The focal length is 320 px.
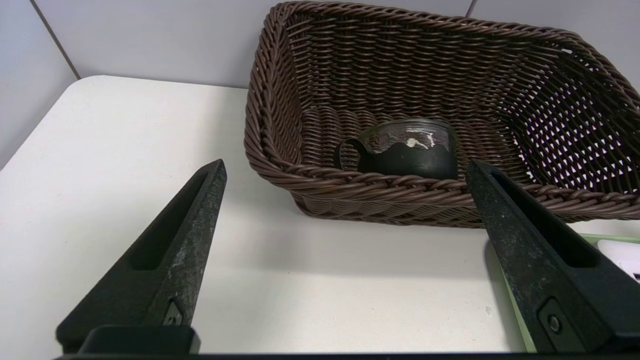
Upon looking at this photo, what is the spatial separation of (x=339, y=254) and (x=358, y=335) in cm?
6.2

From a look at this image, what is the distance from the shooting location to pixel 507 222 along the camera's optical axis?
94mm

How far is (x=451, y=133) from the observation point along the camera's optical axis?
238 mm

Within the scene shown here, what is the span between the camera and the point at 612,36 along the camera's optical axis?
0.31 meters

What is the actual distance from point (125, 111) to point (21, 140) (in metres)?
0.09

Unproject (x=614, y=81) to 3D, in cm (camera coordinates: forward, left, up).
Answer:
(26.2, -24.4, 7.9)

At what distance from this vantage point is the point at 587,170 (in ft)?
0.88

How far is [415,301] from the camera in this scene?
9.60 inches

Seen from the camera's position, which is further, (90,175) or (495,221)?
(90,175)

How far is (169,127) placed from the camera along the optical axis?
1.063 ft

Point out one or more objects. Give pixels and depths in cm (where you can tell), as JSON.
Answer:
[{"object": "dark brown basket", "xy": [399, 190], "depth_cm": 18.2}, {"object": "glass dish", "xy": [410, 149]}]

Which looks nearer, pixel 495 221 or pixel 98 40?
pixel 495 221

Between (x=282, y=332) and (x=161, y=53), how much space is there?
298mm

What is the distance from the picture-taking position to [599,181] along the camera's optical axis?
0.26 meters

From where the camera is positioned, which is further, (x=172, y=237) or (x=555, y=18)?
(x=555, y=18)

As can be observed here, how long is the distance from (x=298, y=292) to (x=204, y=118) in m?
0.20

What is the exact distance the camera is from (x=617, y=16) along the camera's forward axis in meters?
0.29

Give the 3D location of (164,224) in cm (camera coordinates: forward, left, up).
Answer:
(8.5, 4.1, -1.2)
